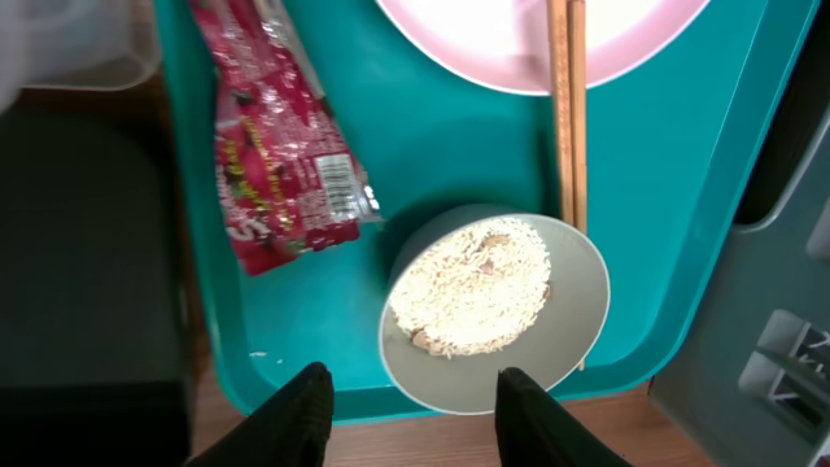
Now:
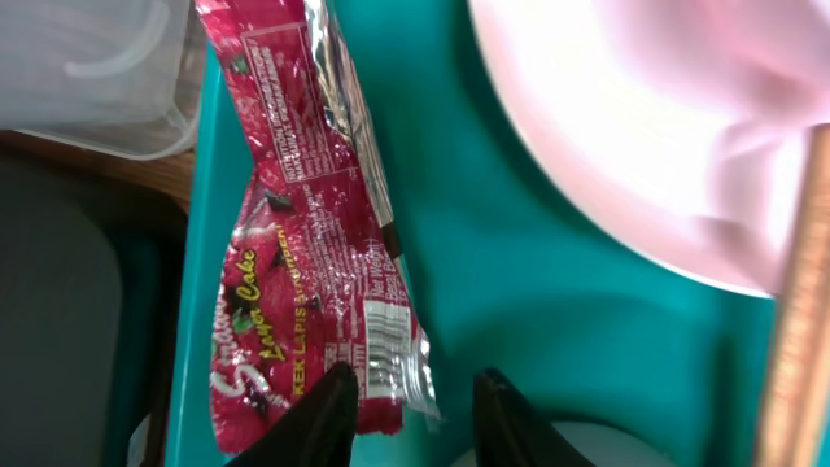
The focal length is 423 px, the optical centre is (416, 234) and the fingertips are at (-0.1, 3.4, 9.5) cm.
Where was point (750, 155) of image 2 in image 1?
[536, 6]
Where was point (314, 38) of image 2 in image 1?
out of view
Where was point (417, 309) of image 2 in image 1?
[353, 152]
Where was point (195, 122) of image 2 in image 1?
[155, 54]
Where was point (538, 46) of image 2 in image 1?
out of view
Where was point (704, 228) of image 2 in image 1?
[515, 62]
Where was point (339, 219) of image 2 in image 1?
[287, 102]
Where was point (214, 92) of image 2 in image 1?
[168, 26]
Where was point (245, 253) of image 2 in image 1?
[227, 140]
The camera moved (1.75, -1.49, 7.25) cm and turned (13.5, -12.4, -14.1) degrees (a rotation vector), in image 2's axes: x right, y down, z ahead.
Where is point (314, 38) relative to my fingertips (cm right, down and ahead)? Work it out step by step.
In image 1: out of view, so can't triangulate
Depth by eye ≈ 9.5 cm
Right of the camera = (x − centre x) × depth / focal length = (314 − 416) × 9.5 / 423 = -2.3 cm
Down from the camera = (y − centre y) × depth / focal length = (38 − 234) × 9.5 / 423 = -4.4 cm
From the fingertips = (right, down, depth) − fingertips = (-2.3, -4.4, 9.5) − (-0.1, 3.4, 9.5) = (-2.2, -7.8, 0.0) cm
Is that point where the fingertips would close? no
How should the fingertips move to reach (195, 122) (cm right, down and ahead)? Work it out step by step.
In image 1: (155, 54)
Lens distortion: small
Without the rotation = (155, 54) rotated by (-13.5, 12.4, 14.1) degrees = (312, 135)
Disparity in x = 312 − 195 = 117 px
Pixels from centre = 312 − 416 = -104 px
Depth = (focal length × move right − pixels from centre × move ahead) / disparity = (423 × 1.75 − (-104) × 7.25) / 117 = (740.25 − (-754)) / 117 = 1494.25 / 117 = 12.8 cm
Right of the camera = (x − centre x) × depth / focal length = (195 − 416) × 12.8 / 423 = -6.7 cm
Down from the camera = (y − centre y) × depth / focal length = (122 − 234) × 12.8 / 423 = -3.4 cm
From the fingertips = (right, down, depth) − fingertips = (-6.7, -3.4, 12.8) − (-0.1, 3.4, 9.5) = (-6.6, -6.8, 3.3) cm
Is that point where the fingertips would close? no
